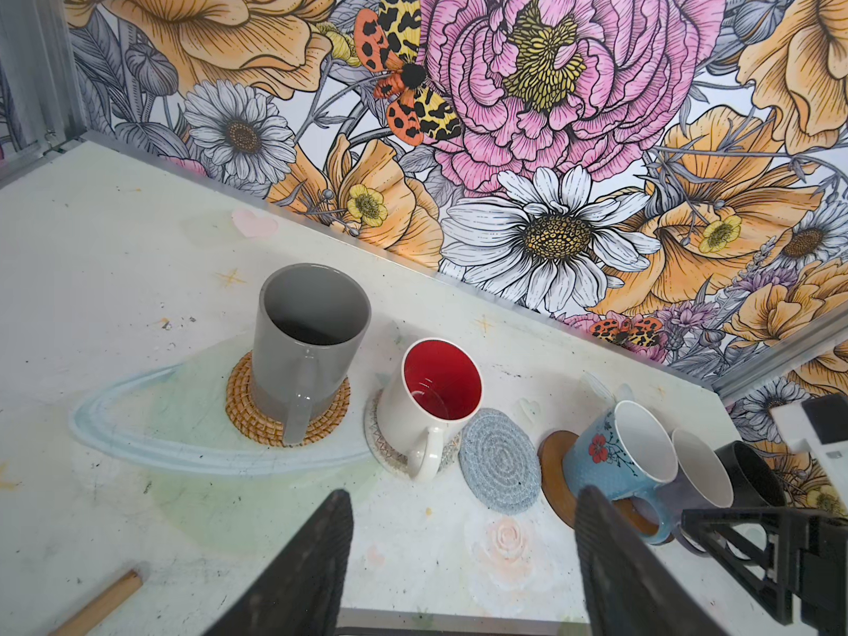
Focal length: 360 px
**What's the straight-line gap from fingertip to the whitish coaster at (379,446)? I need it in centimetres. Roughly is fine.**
About 28 cm straight-line.

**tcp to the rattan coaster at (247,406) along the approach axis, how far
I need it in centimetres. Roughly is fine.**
Approximately 19 cm.

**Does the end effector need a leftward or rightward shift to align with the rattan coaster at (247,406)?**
Should be left.

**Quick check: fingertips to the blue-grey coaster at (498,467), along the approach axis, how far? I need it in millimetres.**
Approximately 217 mm.

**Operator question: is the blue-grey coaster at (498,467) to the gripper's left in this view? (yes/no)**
No.

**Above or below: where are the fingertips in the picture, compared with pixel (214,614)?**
The fingertips appear above pixel (214,614) in the picture.

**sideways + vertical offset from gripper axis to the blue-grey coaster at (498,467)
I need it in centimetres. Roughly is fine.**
You'd move 4 cm right and 24 cm down.

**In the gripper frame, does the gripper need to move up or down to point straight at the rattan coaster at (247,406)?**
It's down.

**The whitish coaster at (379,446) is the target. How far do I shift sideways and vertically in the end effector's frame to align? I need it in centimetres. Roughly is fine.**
Shift 8 cm left and 18 cm down.

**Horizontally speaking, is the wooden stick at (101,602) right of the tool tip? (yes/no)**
No.

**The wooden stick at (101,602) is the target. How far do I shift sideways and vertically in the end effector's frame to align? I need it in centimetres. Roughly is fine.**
Move 21 cm left and 15 cm down.

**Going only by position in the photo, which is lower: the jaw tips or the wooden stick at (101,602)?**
In the photo, the wooden stick at (101,602) appears lower than the jaw tips.

